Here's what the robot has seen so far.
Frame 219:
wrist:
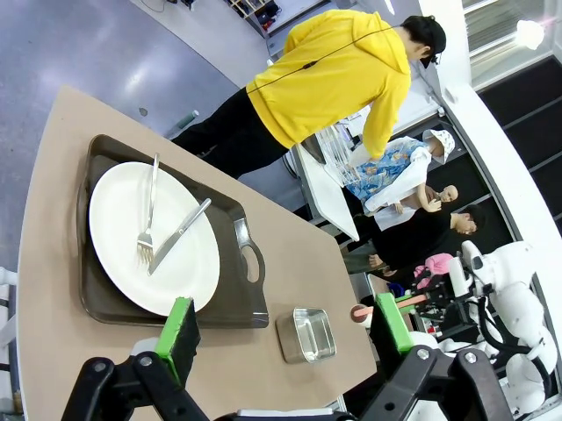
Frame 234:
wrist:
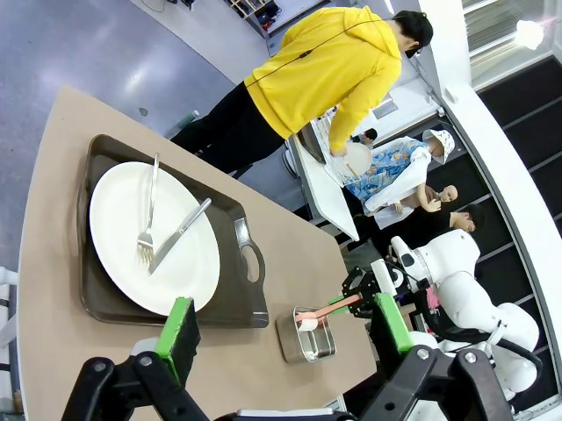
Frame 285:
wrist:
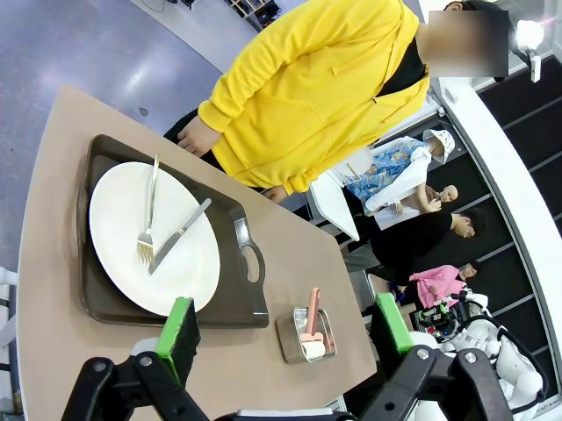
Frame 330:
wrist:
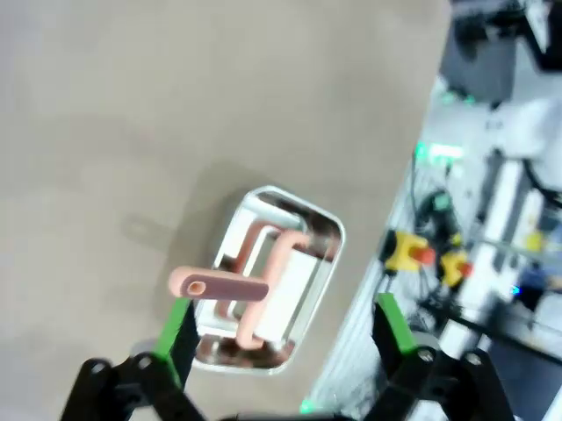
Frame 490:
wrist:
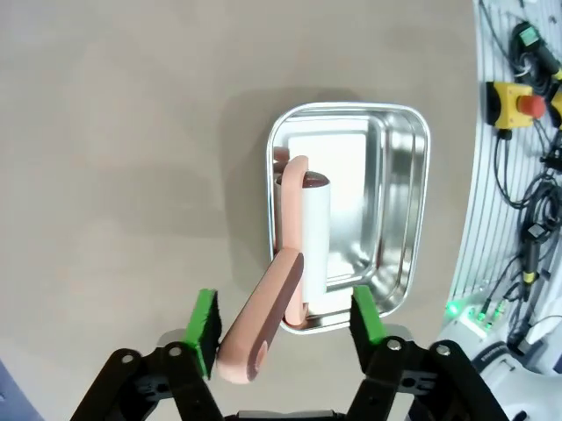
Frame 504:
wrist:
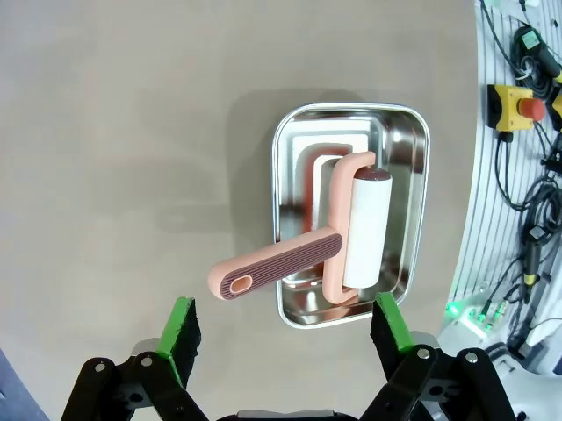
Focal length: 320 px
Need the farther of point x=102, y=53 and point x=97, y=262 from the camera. point x=97, y=262
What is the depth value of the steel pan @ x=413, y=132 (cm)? 23.3 centimetres
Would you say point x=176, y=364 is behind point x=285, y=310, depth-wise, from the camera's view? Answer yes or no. no
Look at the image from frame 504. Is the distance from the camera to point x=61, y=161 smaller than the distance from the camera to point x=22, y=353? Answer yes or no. yes
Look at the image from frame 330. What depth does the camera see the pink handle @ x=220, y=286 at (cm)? 24.5 centimetres
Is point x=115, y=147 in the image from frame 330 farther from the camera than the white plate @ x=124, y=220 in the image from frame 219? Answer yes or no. no
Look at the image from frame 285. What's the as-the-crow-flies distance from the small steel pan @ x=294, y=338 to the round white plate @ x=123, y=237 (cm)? 39.8 centimetres
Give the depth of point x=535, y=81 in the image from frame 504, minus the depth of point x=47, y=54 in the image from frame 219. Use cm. -85.9 centimetres
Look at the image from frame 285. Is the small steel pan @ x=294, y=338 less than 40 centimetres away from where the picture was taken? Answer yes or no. no
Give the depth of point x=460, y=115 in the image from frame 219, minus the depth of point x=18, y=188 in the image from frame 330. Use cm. 357.1 centimetres
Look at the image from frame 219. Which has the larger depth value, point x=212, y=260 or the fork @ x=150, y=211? point x=212, y=260
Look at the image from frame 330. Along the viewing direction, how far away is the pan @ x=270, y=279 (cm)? 30.3 centimetres
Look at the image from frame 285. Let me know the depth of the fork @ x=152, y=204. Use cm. 47.2 centimetres
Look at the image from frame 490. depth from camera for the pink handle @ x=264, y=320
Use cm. 14.2 centimetres
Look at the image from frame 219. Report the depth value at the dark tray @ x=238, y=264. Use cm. 64.9 centimetres
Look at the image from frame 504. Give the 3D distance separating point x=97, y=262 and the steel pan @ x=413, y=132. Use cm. 29.7 centimetres
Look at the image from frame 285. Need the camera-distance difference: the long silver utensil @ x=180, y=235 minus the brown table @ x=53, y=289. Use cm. 20.7 centimetres
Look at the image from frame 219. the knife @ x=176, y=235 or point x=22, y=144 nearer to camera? the knife @ x=176, y=235
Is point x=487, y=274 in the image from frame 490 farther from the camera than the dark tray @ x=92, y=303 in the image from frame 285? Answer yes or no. yes
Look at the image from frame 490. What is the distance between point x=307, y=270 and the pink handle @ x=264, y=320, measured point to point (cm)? 8.6 centimetres
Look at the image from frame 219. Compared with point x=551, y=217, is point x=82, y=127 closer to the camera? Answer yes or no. yes
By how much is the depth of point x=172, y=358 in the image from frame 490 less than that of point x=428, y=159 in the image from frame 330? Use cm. 56.5 centimetres
